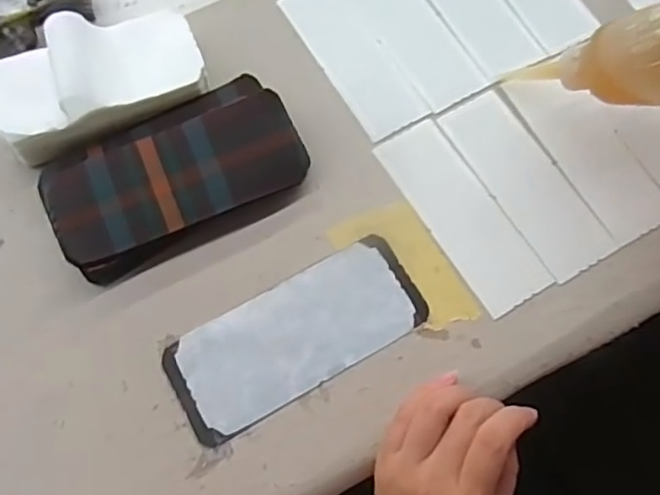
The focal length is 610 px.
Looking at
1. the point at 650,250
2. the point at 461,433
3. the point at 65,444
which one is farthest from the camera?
the point at 650,250

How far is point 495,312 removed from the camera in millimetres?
403

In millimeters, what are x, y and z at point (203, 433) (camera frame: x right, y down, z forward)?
(-78, 114, 378)

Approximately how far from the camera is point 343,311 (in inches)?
15.93

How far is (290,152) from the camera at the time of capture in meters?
0.427

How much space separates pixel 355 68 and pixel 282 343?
0.218 metres

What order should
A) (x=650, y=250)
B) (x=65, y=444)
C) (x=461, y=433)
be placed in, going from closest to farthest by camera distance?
(x=461, y=433)
(x=65, y=444)
(x=650, y=250)

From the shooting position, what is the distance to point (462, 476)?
1.093 ft

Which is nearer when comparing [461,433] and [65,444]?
[461,433]

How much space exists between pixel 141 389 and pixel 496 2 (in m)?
0.393

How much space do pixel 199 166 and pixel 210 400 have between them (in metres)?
0.155

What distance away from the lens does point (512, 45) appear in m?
0.476

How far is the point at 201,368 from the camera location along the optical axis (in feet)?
1.286

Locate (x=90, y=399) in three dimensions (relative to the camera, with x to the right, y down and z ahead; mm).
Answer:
(-152, 96, 390)

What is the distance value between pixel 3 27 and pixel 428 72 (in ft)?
1.058

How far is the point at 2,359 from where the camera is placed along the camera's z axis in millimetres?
396

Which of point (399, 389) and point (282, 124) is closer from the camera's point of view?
point (399, 389)

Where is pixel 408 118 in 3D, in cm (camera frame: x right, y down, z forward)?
(5.8, -9.6, 45.5)

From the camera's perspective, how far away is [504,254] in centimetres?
41.8

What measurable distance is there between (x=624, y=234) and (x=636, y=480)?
51.2 cm

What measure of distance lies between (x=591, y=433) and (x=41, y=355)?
2.336 feet

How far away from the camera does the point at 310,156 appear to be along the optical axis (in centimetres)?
44.2

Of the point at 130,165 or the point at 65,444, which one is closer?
the point at 65,444
